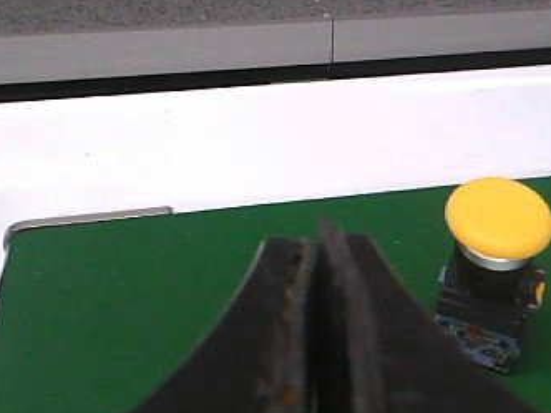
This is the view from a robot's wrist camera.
The spot at pixel (87, 314) and the spot at pixel (511, 163): which one is nearer to the camera? Format: JSON
=> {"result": "spot at pixel (87, 314)"}
Does the gap between the lens and the spot at pixel (195, 14) exceed 100 centimetres? Format: JSON
=> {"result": false}
Depth of the spot at pixel (131, 48) from the viewer in cm? Format: JSON
=> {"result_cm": 56.4}
